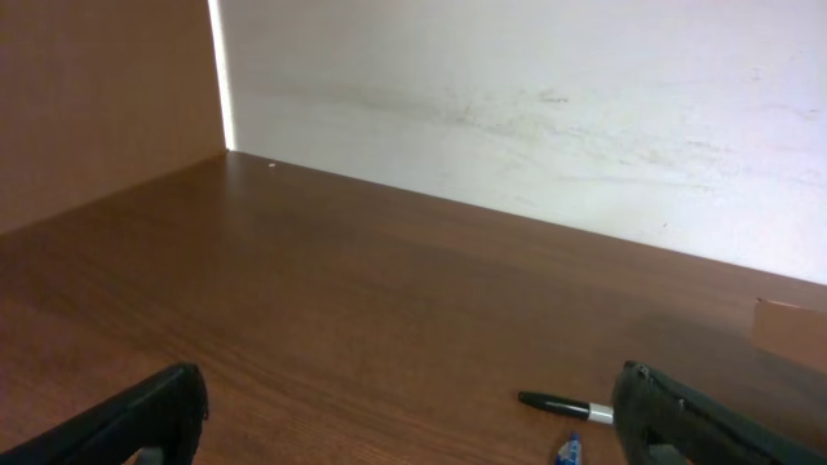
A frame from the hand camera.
The marker at (x=592, y=412) sideways from the fingers: how far in m? Positive means right. 0.131
Where along the depth axis is the marker at (x=592, y=412), counting from the camera in m? 0.306
Need the vertical delta between the gripper's pointing axis and the marker at (x=592, y=412) in gripper coordinates. Use m. Count up as positive. -0.181
